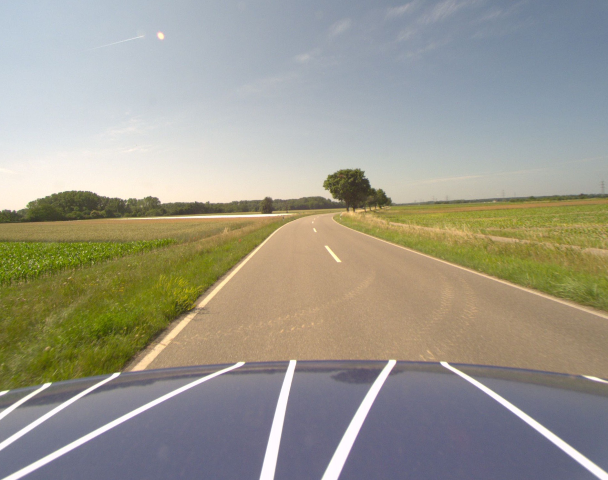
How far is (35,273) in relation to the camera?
10167mm

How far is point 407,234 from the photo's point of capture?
16564mm

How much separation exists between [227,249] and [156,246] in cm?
923

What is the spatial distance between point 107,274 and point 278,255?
5.65 m

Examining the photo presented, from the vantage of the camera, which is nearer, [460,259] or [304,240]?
[460,259]

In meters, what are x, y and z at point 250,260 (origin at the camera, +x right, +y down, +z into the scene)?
(-1.83, 0.68, 9.97)

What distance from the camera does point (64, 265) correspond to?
38.4 feet

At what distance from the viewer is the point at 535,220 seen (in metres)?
37.8

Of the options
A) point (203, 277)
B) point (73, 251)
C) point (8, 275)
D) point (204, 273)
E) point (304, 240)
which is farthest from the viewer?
point (73, 251)

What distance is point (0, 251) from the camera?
21.6 meters

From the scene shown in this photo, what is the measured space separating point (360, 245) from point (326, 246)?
1.57 metres

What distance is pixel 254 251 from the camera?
12.4 m

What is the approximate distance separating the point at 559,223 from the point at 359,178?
34.8 metres

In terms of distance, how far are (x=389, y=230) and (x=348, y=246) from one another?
702 cm

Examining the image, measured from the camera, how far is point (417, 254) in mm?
10845

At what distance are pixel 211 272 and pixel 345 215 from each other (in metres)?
37.6

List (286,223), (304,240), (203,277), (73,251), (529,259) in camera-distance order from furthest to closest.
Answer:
(286,223)
(73,251)
(304,240)
(529,259)
(203,277)

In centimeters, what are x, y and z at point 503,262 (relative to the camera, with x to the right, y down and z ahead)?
(556, 60, 854)

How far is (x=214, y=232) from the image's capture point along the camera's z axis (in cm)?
2966

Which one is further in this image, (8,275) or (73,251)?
(73,251)

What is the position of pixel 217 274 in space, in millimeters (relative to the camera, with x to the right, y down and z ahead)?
(-2069, 808, 6972)

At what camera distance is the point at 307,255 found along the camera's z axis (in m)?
10.9

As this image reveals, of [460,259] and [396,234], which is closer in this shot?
[460,259]
